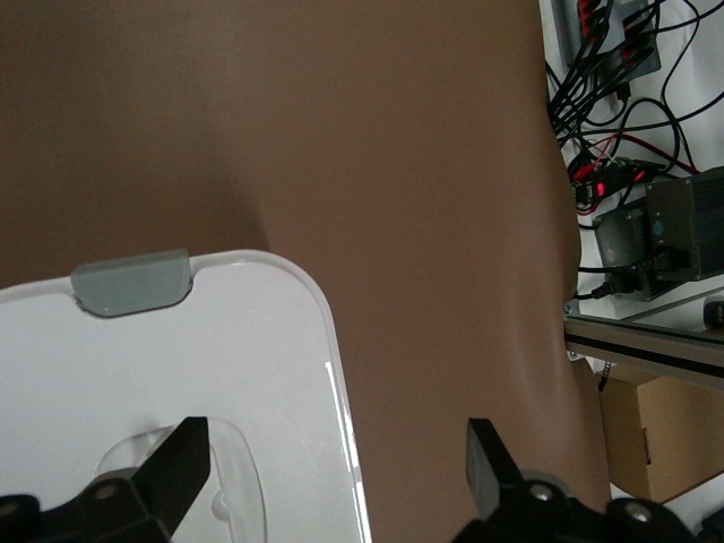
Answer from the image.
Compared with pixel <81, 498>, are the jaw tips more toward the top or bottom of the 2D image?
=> Top
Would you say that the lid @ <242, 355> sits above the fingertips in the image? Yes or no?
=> Yes
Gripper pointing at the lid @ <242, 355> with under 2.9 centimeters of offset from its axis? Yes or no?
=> No
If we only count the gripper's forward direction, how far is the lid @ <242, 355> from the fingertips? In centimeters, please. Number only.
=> 12.4
